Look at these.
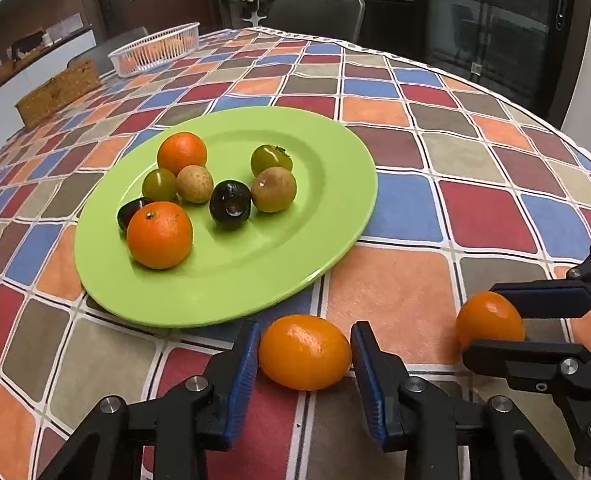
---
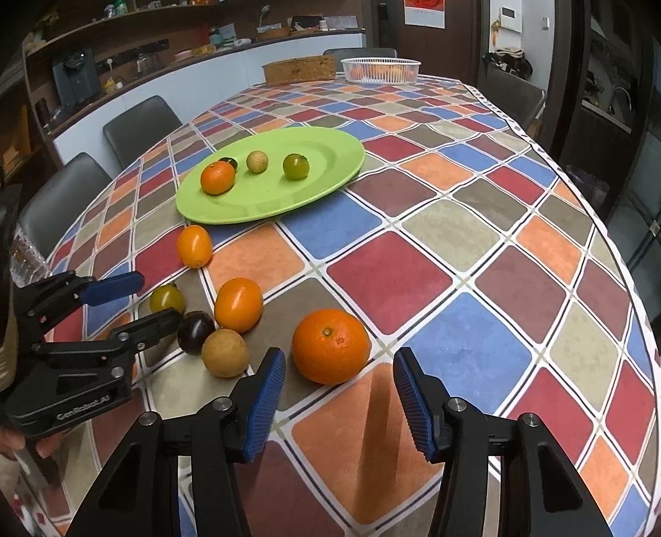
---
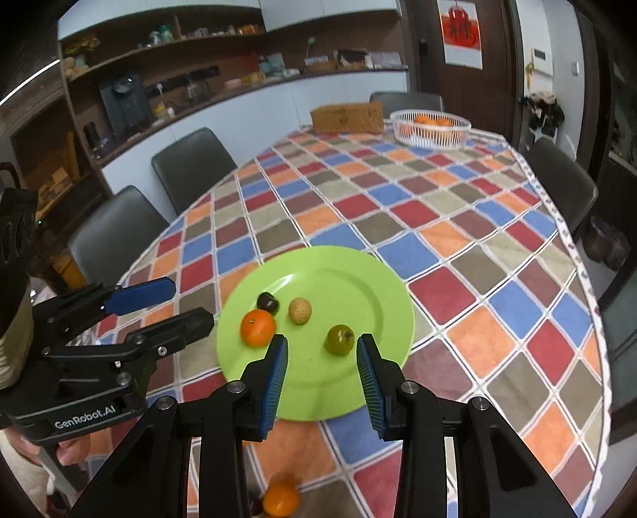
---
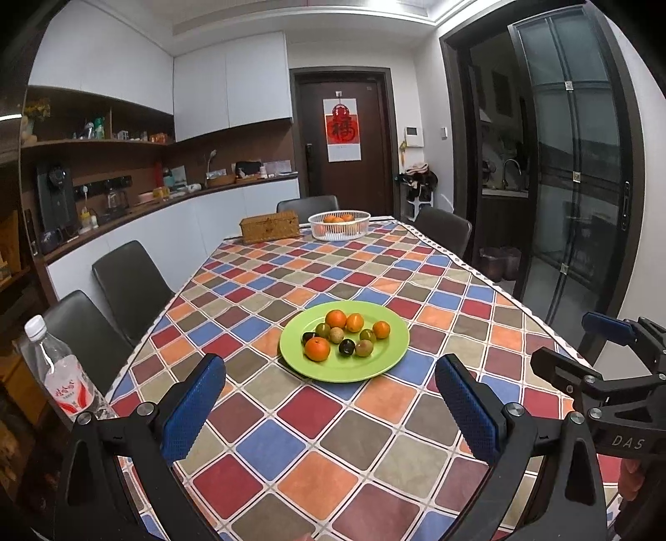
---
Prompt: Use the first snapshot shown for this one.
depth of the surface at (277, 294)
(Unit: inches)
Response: about 5.2 inches

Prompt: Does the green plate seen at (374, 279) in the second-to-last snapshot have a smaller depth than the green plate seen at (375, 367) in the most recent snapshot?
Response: yes

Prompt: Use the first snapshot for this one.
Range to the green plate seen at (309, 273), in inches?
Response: about 5.4 inches

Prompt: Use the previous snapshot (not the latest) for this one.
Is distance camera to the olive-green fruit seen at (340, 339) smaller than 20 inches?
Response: yes

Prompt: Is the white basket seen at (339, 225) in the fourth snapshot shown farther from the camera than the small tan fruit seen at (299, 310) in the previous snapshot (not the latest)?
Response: yes

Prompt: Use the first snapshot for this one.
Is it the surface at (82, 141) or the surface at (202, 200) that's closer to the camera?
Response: the surface at (202, 200)

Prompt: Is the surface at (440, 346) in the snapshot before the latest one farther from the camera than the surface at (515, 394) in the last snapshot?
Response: no

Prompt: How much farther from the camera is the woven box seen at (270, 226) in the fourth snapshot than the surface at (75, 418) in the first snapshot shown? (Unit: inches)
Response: 37.4 inches

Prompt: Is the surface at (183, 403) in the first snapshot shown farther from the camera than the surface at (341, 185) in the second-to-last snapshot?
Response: no

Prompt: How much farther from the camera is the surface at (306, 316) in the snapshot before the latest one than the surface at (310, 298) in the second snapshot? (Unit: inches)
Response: 3.4 inches

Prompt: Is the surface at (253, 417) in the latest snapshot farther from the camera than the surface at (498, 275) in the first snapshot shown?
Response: yes

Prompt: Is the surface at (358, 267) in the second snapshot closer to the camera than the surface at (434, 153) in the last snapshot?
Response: yes

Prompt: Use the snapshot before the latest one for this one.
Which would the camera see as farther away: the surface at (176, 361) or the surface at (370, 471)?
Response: the surface at (176, 361)

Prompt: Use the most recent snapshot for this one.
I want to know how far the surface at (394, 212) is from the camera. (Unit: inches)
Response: about 97.5 inches

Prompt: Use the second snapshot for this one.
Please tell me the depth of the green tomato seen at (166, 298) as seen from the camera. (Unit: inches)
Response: about 6.3 inches

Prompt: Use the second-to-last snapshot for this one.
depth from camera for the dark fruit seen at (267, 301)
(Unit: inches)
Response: about 10.9 inches

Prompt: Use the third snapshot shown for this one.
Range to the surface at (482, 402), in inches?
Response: about 2.4 inches

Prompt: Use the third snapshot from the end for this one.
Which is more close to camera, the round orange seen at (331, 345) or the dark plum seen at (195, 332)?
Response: the round orange

